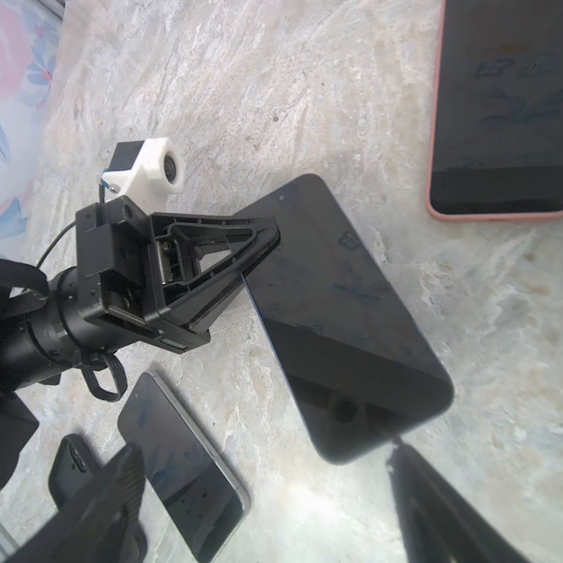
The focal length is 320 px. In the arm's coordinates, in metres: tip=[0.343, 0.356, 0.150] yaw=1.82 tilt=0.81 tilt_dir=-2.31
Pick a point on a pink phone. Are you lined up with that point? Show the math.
Pink phone: pixel (508, 107)
Where the gripper would land, going straight down: (337, 415)
Gap right in the image ≈ 0.092 m
Gap up in the image ≈ 0.155 m
Image right, in the arm's axes = (cos(yaw), sin(yaw)) = (cos(1.82), sin(1.82)) = (-0.247, 0.969)
Image up, in the arm's axes = (-sin(yaw), cos(yaw)) = (-0.969, -0.247)
Move = gap right × image right + gap up × image up = 0.092 × (-0.247, 0.969) + 0.155 × (-0.969, -0.247) = (-0.173, 0.051) m
New position = tip + move = (0.343, 0.356) + (-0.173, 0.051) = (0.170, 0.407) m
Distance to move = √((-0.173)² + 0.051²) = 0.180 m
Lined up (within 0.02 m)? 0.180 ≥ 0.02, so no
